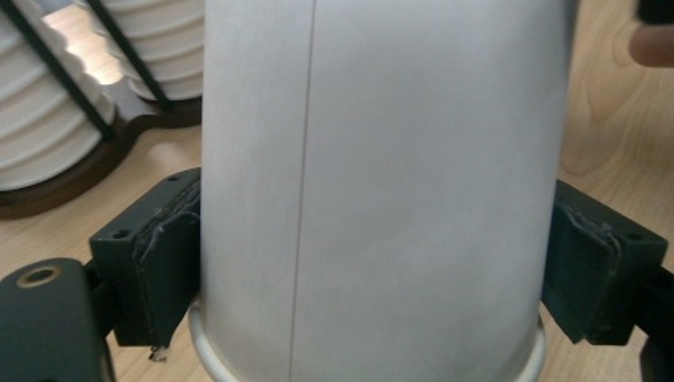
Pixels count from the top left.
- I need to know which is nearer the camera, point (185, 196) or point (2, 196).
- Point (185, 196).
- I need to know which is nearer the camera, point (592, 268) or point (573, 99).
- Point (592, 268).
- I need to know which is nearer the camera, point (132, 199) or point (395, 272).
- Point (395, 272).
